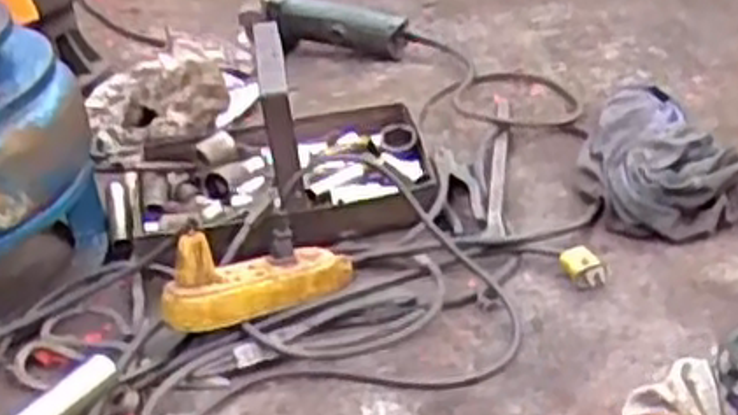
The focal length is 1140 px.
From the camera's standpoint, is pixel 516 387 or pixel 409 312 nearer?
pixel 516 387

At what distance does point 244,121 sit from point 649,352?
60.3 cm

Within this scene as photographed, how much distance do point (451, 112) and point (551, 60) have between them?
0.157m

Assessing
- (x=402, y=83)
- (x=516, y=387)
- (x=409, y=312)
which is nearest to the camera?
(x=516, y=387)

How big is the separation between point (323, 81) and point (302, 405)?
620mm

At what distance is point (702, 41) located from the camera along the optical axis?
1.341m

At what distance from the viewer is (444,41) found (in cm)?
150.2

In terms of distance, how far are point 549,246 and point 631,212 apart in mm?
86

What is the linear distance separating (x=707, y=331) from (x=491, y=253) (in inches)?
8.88

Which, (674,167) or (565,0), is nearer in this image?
(674,167)

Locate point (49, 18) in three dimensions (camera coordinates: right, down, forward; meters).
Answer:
(-0.416, -0.247, 1.534)

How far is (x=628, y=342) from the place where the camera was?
952 mm

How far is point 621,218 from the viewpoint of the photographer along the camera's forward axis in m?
1.066

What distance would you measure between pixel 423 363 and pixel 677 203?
0.960 feet

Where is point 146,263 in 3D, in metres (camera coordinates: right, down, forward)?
(-0.220, 0.056, 1.147)

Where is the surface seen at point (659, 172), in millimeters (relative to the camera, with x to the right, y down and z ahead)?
(283, -34, 1089)

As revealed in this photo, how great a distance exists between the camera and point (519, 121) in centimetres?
127.8

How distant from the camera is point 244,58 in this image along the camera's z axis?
5.187 ft

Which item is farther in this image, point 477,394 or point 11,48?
point 11,48

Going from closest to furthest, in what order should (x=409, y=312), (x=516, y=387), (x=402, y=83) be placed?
(x=516, y=387)
(x=409, y=312)
(x=402, y=83)

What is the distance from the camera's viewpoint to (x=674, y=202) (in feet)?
3.474

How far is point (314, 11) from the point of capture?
1.510 m

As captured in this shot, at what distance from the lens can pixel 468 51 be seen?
1472 mm
